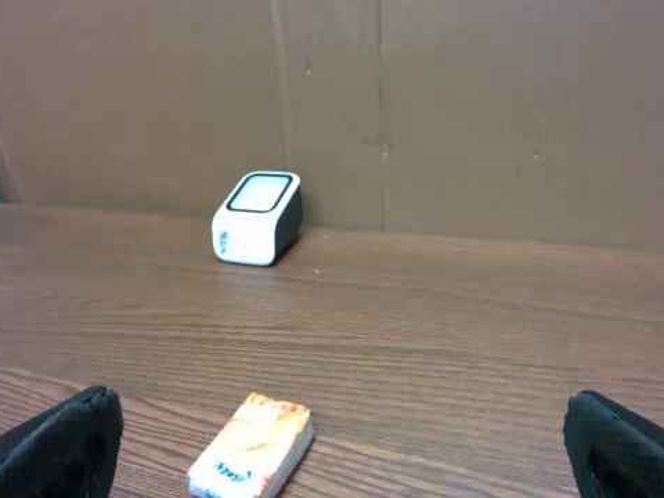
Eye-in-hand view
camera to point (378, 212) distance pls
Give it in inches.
Looks like 25.5 inches.
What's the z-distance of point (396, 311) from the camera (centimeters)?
About 45.7 centimeters.
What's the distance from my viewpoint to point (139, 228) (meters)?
I'd say 0.727 meters.
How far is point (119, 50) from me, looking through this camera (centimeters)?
Point (119, 50) sits about 69.4 centimeters away.
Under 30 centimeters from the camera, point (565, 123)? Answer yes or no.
no
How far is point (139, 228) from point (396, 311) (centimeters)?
Best guess: 46.9 centimeters.
